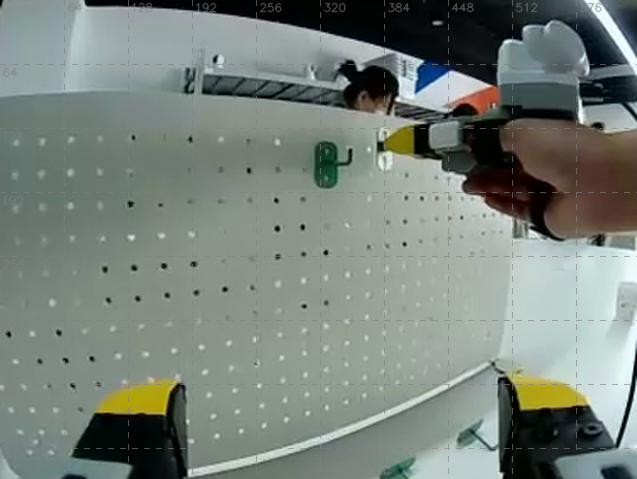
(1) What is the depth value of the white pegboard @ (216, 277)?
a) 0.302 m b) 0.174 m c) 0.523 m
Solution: a)
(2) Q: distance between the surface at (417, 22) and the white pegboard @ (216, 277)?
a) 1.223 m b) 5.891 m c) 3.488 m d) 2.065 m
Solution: c)
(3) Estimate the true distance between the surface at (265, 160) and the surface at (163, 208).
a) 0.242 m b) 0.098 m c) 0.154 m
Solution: b)
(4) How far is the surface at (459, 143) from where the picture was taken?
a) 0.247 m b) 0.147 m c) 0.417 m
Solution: a)
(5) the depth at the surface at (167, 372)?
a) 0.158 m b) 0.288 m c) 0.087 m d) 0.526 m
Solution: b)
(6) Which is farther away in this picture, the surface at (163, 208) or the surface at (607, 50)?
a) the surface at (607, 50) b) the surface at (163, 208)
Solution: a)
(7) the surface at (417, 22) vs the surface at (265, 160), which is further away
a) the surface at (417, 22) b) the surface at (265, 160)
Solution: a)
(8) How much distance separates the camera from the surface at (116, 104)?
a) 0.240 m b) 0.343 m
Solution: a)
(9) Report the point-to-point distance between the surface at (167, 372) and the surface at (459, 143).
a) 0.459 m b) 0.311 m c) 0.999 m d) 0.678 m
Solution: b)
